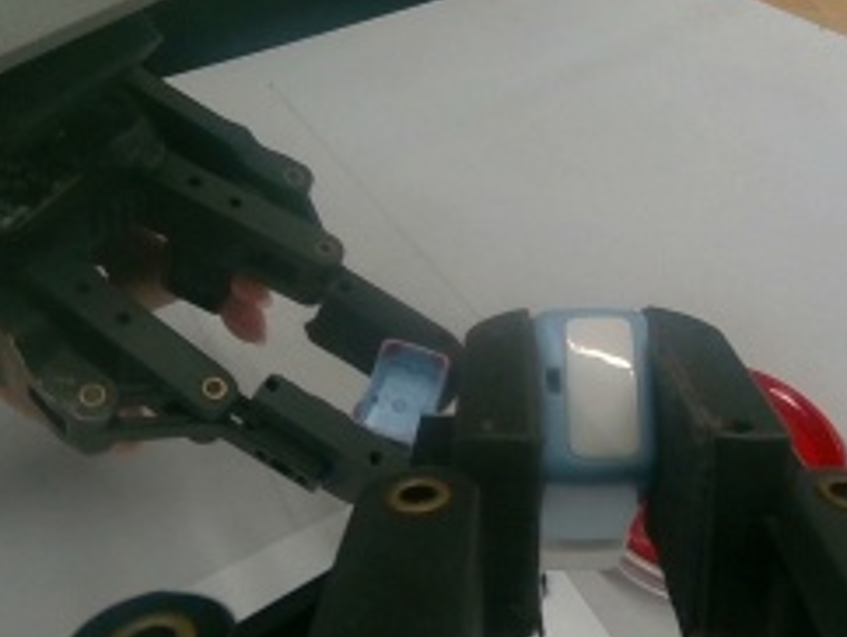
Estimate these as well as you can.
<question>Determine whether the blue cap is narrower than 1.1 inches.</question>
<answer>Yes</answer>
